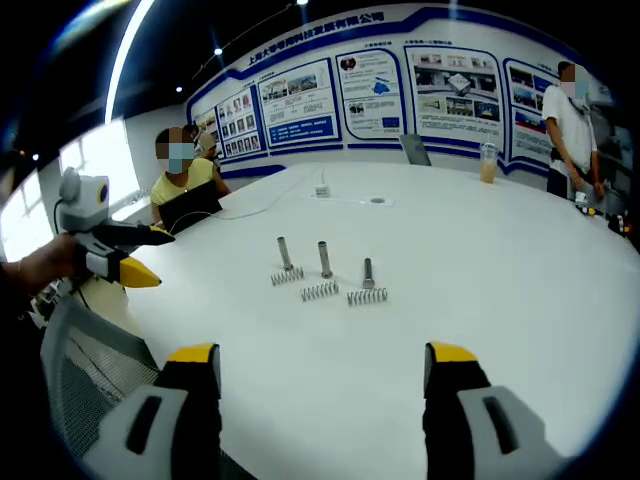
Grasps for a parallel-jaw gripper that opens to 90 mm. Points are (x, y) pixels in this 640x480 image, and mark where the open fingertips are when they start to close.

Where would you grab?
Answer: [[342, 301], [391, 292]]

